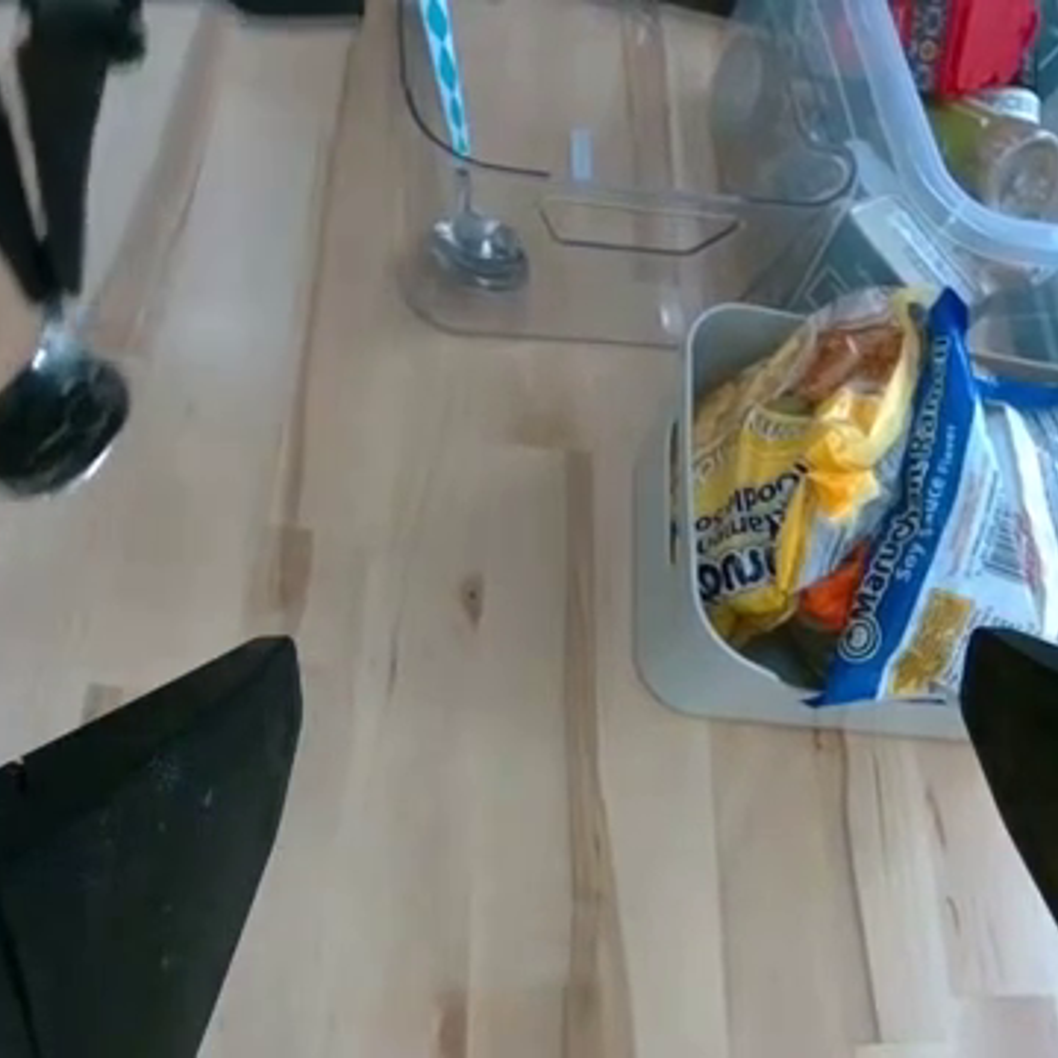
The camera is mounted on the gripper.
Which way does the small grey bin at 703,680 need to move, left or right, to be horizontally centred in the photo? left
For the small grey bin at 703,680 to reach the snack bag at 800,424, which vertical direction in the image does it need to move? up
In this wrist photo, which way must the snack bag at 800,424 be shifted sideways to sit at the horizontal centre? left
